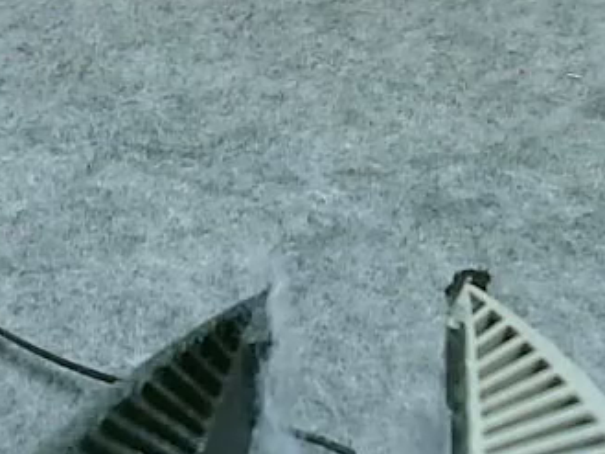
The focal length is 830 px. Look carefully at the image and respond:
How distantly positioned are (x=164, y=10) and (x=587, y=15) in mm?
114

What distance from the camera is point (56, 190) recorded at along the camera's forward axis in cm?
20.9

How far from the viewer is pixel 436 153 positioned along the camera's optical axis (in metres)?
0.19

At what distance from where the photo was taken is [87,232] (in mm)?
201

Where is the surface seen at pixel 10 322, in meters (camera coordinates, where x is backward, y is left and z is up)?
(-0.192, 0.067, -0.022)

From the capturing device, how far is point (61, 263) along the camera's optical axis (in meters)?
0.20

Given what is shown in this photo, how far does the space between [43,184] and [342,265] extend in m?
0.08

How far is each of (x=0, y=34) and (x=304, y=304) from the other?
0.13m

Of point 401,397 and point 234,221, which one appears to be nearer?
point 401,397

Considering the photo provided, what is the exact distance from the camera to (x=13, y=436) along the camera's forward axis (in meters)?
0.18

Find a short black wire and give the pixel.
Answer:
(19, 340)

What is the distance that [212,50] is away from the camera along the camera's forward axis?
223 mm

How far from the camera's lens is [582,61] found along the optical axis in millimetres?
200

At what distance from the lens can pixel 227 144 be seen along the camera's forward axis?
0.678 ft

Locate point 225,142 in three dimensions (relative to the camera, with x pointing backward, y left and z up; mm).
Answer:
(-207, 19, 21)

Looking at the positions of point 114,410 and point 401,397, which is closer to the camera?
point 114,410

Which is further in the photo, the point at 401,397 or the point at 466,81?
the point at 466,81
